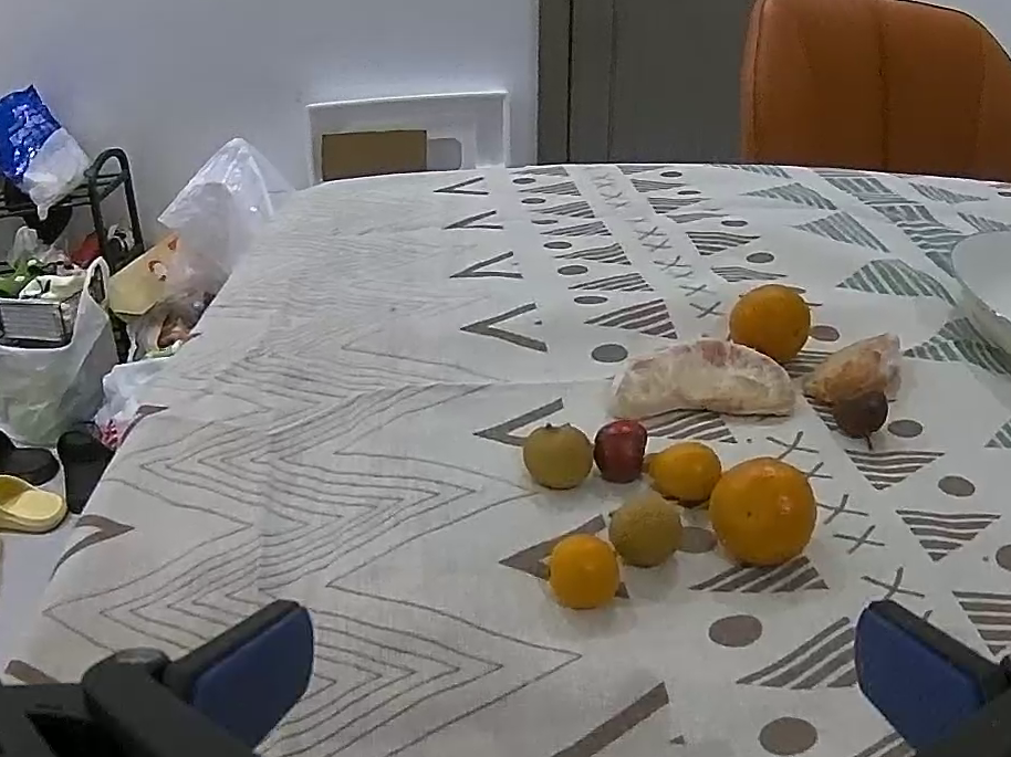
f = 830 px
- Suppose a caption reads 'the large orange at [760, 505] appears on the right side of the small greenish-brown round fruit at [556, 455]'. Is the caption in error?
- no
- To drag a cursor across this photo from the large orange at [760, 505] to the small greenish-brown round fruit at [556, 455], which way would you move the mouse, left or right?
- left
